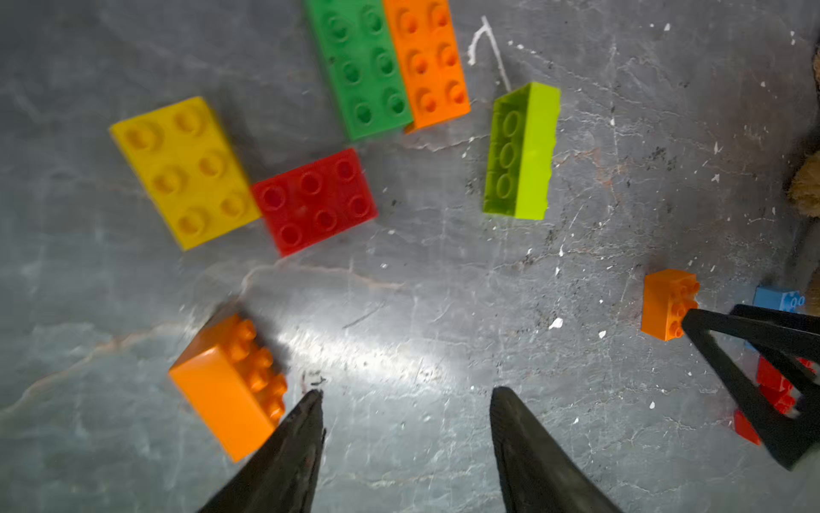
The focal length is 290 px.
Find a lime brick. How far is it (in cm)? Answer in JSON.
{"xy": [528, 109], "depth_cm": 14.4}
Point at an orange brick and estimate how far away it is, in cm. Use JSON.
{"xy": [220, 372], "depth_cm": 11.6}
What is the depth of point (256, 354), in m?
0.136
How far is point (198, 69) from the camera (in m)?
0.123
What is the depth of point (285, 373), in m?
0.155
